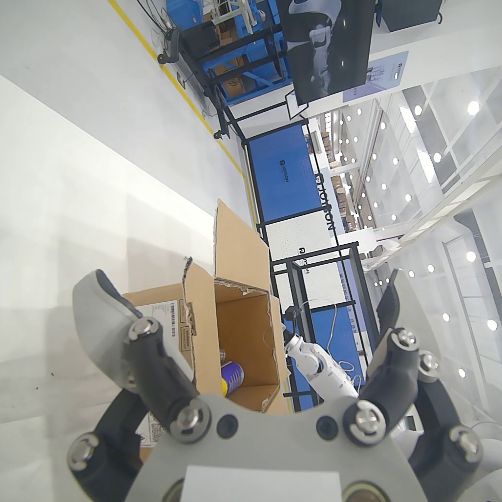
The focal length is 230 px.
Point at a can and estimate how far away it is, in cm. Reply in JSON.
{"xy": [232, 373], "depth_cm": 52.3}
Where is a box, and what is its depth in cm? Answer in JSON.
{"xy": [230, 310], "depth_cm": 61.6}
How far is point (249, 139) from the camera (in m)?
3.834
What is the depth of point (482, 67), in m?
3.069
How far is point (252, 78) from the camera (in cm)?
284.3
